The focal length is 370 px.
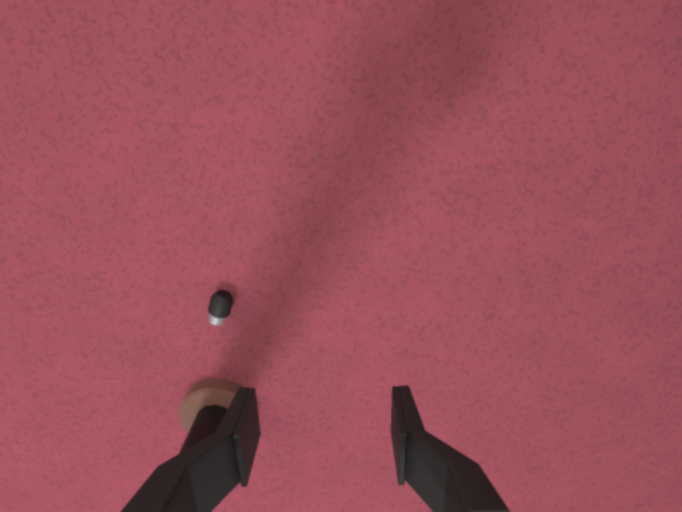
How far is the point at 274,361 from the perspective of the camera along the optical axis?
17.31 inches

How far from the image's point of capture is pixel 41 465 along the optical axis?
498mm

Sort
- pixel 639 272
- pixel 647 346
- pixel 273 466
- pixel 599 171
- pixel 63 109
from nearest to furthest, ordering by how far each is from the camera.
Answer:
pixel 63 109
pixel 599 171
pixel 639 272
pixel 647 346
pixel 273 466

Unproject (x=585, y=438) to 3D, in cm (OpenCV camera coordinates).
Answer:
(32.0, 23.9, 48.9)

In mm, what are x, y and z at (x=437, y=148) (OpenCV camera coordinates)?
(91, -101, 353)

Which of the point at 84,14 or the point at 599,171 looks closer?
the point at 84,14

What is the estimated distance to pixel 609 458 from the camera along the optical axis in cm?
50.2

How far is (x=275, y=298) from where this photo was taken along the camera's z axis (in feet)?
1.343

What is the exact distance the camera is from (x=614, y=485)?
522 millimetres

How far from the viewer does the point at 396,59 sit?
0.325 metres

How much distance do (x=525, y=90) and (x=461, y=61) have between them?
0.064 metres

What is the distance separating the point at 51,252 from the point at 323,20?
0.352 metres

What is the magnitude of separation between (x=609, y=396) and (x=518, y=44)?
42.3cm

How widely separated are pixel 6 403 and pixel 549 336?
65.7cm

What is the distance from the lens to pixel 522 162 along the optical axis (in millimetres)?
358

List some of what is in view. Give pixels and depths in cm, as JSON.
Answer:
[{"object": "plug", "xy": [220, 307], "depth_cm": 38.6}]

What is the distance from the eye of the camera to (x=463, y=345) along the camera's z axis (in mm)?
434

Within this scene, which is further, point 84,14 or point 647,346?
point 647,346
